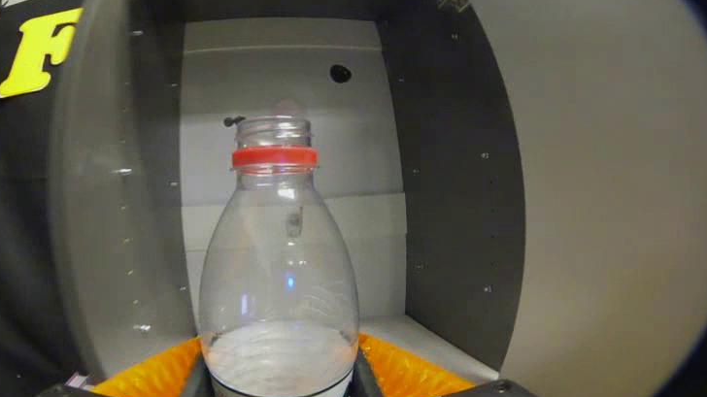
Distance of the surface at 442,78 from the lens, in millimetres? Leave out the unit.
365
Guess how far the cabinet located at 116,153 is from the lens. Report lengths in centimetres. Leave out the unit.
20.2
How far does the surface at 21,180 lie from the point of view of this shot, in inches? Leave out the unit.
15.3
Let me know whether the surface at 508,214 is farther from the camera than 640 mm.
no
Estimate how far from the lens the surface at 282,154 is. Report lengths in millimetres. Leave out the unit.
100
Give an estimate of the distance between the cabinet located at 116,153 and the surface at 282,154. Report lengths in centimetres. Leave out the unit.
20.2
